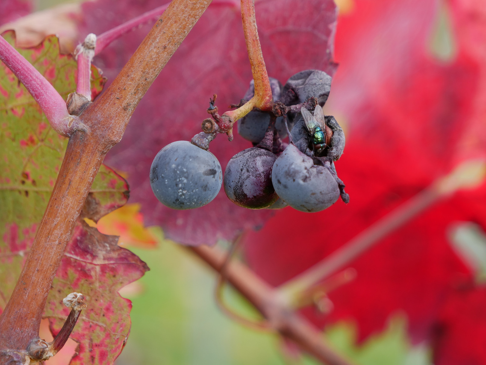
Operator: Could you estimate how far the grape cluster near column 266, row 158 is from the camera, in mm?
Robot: About 147 millimetres
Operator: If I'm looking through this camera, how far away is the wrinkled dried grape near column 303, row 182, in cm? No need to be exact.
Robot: About 14 centimetres
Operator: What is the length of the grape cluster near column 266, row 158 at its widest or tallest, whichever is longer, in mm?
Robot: About 36 millimetres
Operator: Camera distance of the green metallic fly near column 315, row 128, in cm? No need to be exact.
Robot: About 14 centimetres
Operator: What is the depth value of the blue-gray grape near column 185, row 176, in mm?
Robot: About 142 millimetres
